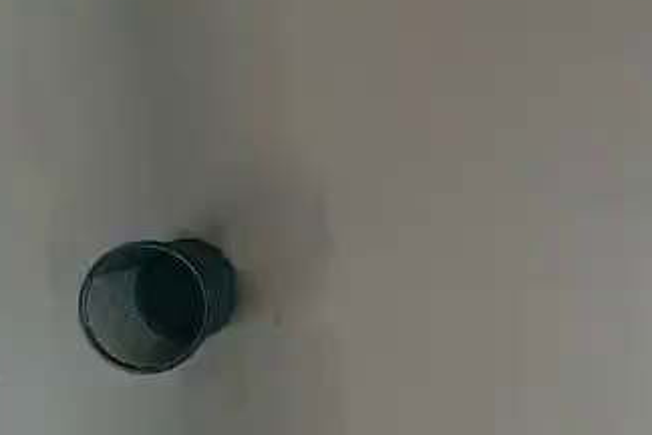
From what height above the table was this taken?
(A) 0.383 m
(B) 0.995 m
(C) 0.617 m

(C) 0.617 m

